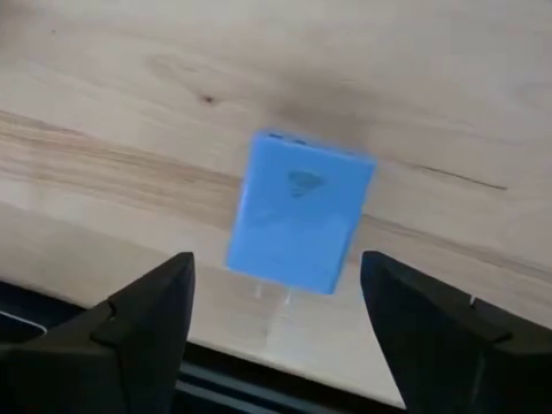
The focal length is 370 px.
1. What's nearer the camera in this picture, pixel x=162, y=292 or pixel x=423, y=198?
Pixel x=162, y=292
2. Assess if pixel x=84, y=334 is at a larger distance from the camera than pixel x=70, y=224.
No
3. Check the photo: how much farther is pixel x=390, y=31 than pixel x=458, y=369, in mm?
About 73 millimetres
4. Could you estimate how far pixel x=315, y=260 is from the camera, in mm?
About 141 millimetres
5. Can you estimate how far pixel x=458, y=369 is from pixel x=84, y=334, in mm?
About 65 millimetres
